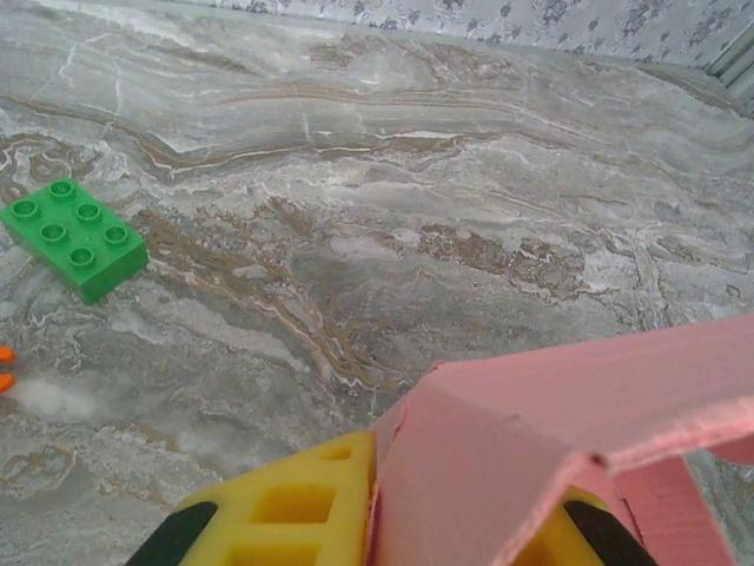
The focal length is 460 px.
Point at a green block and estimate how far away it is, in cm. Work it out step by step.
Position in the image: (59, 223)
Endpoints: (31, 195), (125, 279)
Size in the image = sqrt((125 - 31)^2 + (279 - 195)^2) = 126 px
Real size ≈ 5.1 cm
Distance from the camera = focal length * real size / size in the image = 460 * 5.1 / 126 = 18.6 cm
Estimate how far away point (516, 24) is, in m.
0.450
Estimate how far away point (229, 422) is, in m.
0.195
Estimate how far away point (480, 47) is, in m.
0.412
